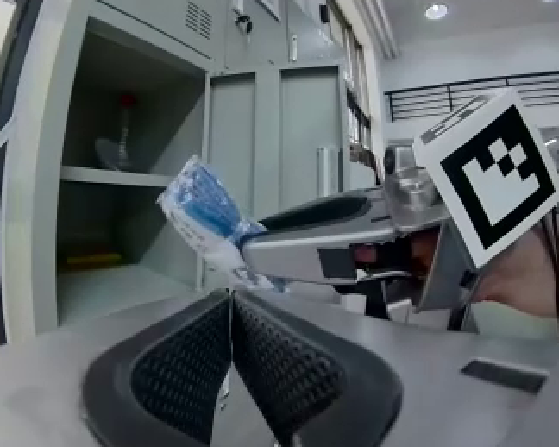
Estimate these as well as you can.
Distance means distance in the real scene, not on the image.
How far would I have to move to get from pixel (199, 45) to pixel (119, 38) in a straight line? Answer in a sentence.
It's about 6.4 inches.
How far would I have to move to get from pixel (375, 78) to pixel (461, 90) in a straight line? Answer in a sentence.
It's about 85.8 inches.
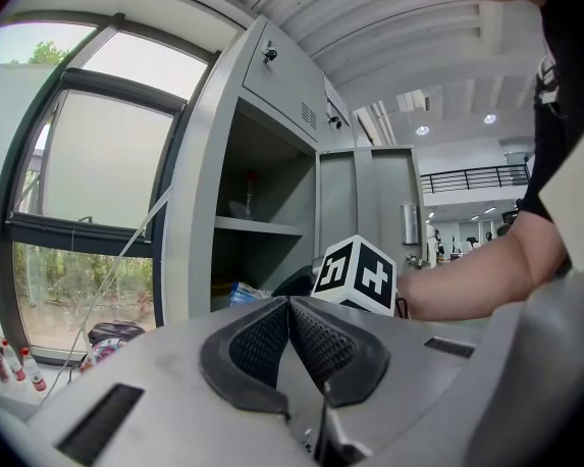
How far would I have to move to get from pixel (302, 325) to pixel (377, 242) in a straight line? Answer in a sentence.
It's about 11.6 inches.
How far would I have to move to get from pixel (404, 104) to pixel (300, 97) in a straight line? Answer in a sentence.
It's about 229.6 inches.
